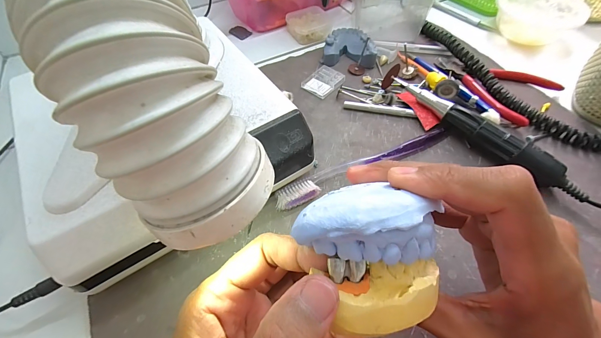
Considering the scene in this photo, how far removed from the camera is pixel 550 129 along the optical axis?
28.7cm

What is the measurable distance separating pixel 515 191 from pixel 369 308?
6.8 centimetres

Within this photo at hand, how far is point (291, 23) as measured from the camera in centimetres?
40.4

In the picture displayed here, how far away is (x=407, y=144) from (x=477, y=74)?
145mm

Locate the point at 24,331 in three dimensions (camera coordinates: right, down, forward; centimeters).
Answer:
(-19.7, 11.6, 20.3)

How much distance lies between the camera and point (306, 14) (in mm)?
413

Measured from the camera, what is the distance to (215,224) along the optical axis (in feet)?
0.372

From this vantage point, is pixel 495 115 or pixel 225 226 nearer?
pixel 225 226

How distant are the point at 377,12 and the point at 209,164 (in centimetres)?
42.3

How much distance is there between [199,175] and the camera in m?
0.104

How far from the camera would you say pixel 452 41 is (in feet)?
1.174

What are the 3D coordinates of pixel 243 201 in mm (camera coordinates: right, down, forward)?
(-23, 13, 117)

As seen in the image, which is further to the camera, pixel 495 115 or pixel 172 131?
pixel 495 115

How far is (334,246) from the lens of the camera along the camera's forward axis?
118mm

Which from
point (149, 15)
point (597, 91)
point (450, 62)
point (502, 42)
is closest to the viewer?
point (149, 15)

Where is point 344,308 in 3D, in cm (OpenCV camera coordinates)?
(1.7, 5.3, 10.9)

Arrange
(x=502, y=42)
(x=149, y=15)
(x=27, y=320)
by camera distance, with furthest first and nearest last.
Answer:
(x=502, y=42)
(x=27, y=320)
(x=149, y=15)

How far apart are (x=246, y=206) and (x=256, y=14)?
370 mm

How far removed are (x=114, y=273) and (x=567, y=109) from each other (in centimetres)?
46.0

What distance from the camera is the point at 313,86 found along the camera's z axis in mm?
337

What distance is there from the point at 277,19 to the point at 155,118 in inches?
15.16

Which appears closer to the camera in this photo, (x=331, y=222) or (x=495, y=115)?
(x=331, y=222)

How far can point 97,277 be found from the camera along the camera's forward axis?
0.611 feet
